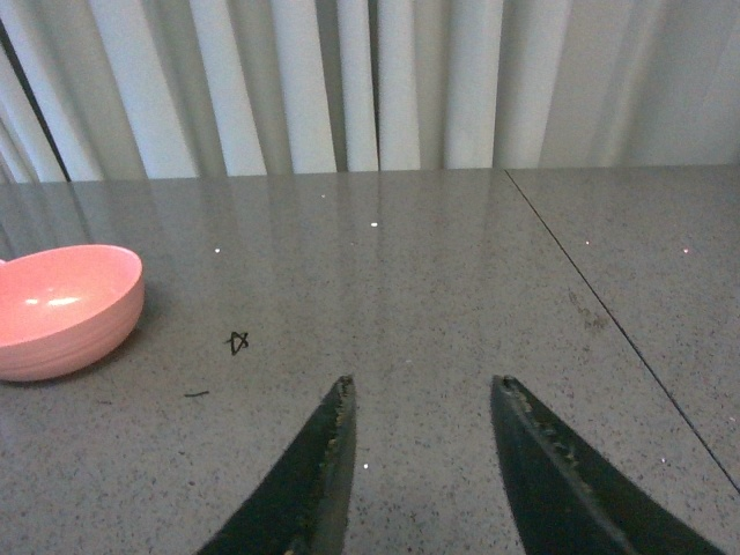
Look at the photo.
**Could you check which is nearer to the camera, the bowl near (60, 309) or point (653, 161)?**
bowl near (60, 309)

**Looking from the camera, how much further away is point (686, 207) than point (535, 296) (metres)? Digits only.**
0.156

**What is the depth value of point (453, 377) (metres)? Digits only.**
0.319

